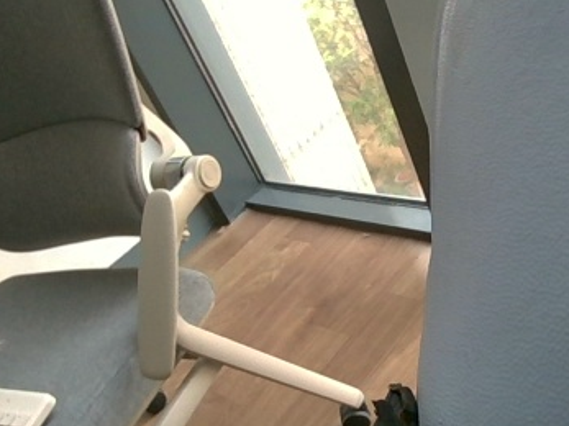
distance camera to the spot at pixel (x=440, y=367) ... 79 mm
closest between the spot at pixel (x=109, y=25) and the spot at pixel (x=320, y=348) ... the spot at pixel (x=109, y=25)
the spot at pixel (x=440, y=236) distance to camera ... 86 mm
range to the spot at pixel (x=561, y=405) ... 64 mm
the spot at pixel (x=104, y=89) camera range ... 850 mm
